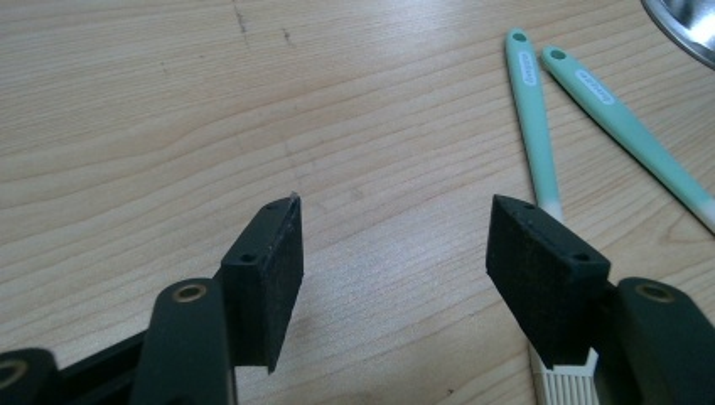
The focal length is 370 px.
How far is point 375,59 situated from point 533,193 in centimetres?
10.1

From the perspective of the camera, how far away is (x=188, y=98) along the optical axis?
0.555ft

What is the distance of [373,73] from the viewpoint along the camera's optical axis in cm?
18.4

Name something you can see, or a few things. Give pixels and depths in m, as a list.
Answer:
- teal-handled brush (533,127): 0.169 m
- teal-handled spatula (626,124): 0.172 m

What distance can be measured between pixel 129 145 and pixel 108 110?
0.023m

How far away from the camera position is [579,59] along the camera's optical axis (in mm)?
200

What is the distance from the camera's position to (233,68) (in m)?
0.179

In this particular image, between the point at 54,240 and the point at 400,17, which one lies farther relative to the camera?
the point at 400,17

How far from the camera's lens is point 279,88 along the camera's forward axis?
175mm

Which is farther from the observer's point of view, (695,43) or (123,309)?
(695,43)

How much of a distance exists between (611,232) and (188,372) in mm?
168

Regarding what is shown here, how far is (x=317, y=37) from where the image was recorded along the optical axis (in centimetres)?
19.3

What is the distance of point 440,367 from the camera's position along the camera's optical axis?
126 mm

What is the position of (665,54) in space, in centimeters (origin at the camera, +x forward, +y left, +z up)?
(20.6, -17.6, 8.4)

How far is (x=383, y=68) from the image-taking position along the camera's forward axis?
0.610ft

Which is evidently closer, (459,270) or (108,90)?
(459,270)

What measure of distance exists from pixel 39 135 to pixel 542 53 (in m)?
0.242

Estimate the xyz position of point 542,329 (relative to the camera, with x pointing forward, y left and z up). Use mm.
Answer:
(77, -40, -27)
